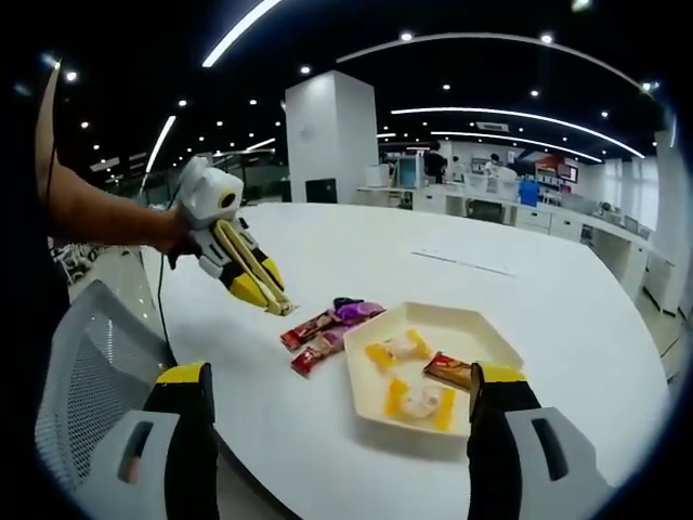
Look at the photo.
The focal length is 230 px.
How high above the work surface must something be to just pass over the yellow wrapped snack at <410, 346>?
approx. 23 mm
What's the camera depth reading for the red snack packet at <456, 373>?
approx. 208 mm
